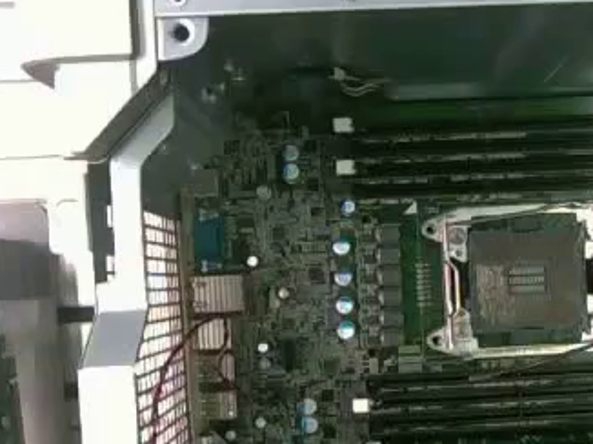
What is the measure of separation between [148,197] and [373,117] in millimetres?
153

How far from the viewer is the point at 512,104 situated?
1.155 feet

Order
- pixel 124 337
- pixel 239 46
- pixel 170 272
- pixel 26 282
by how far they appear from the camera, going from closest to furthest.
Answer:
pixel 124 337, pixel 239 46, pixel 170 272, pixel 26 282

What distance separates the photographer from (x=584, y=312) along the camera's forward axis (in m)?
0.338

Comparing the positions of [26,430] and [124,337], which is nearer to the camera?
[124,337]

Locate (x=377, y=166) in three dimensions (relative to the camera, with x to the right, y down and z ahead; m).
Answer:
(0.040, -0.027, 0.357)

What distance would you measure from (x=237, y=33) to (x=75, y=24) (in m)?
0.047

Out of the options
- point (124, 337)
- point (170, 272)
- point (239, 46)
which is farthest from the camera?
point (170, 272)

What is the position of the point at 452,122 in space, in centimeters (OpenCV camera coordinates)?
(7.7, -4.9, 35.5)

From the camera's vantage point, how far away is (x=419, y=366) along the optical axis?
1.144 feet

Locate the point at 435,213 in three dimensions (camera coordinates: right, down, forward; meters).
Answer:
(0.069, -0.004, 0.354)

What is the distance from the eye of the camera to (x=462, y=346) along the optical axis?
0.345 meters

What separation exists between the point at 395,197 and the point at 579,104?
0.333 ft

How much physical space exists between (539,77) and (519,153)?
41 millimetres

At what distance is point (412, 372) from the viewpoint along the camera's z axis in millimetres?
347

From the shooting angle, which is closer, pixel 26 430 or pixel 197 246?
pixel 197 246

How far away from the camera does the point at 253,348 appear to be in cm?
35.7

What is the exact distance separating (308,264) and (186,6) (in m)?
0.166

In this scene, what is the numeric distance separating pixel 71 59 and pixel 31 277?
0.615 ft

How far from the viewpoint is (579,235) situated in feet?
1.124

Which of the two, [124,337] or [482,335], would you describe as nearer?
[124,337]

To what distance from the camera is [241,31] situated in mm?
237

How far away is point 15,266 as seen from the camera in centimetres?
37.0
